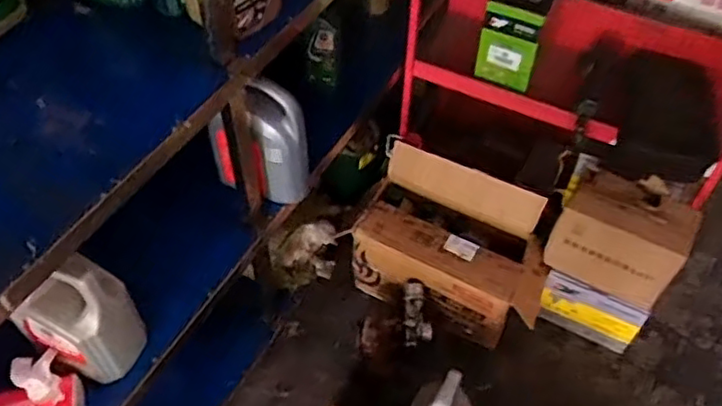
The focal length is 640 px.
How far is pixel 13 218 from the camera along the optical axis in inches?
38.53

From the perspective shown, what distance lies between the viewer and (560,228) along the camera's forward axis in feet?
4.976

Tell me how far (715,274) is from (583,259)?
59.7 cm

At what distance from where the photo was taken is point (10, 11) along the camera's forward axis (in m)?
1.049

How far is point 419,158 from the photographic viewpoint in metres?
1.709

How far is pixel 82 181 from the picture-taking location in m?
1.040

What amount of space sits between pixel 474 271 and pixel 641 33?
73.9cm

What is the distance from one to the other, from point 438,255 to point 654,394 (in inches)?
26.65

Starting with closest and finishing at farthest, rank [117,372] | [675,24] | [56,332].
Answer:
[56,332] → [117,372] → [675,24]

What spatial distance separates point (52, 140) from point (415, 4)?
921mm

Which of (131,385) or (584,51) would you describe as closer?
(131,385)

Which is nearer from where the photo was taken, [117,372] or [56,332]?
[56,332]

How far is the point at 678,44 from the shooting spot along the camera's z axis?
163.2 centimetres

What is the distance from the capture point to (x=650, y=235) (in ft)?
4.618

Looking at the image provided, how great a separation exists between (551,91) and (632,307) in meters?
0.601

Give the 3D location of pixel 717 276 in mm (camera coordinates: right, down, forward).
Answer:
(1043, 215, 1870)

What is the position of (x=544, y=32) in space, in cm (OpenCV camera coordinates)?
(44.9, -41.8, 156.5)

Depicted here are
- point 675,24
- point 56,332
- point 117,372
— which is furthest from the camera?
point 675,24

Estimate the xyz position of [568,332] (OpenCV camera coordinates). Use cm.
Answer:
(56.7, 35.4, 174.6)

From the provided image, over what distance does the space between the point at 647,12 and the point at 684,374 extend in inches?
37.08

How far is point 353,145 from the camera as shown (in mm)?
1731

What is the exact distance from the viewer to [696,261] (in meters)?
1.872
